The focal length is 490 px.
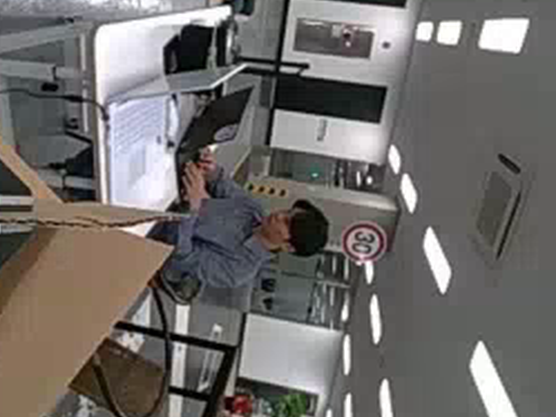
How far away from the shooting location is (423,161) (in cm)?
708.5

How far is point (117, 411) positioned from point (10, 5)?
4.946 feet

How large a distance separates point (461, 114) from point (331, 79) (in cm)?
421.2

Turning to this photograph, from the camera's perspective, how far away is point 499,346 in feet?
12.496

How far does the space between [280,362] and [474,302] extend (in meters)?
6.836

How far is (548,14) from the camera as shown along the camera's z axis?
396.8cm

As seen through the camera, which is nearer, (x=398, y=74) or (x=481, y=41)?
(x=481, y=41)

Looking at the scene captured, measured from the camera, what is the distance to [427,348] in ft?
18.012

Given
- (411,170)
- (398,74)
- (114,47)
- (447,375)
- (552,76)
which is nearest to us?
(114,47)

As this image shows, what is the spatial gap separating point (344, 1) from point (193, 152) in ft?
27.918

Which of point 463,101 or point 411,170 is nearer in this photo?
point 463,101

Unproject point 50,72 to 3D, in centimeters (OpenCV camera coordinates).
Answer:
(-51.9, -31.2, 105.2)

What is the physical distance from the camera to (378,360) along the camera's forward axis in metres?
7.750

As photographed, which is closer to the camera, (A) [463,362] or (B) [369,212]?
(A) [463,362]

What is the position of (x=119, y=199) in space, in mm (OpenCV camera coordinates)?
(-386, -22, 1139)

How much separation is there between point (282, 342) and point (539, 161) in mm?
7728

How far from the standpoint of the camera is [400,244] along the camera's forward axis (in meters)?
7.581

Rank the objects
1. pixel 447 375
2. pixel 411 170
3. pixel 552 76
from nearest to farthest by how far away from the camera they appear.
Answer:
pixel 552 76 < pixel 447 375 < pixel 411 170

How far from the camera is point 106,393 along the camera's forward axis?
146.1cm

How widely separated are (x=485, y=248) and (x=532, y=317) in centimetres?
102.0

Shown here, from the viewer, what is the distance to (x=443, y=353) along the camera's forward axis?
16.392ft

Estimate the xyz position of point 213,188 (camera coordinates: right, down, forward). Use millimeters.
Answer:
(-277, -85, 2021)

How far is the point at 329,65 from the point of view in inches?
372.31
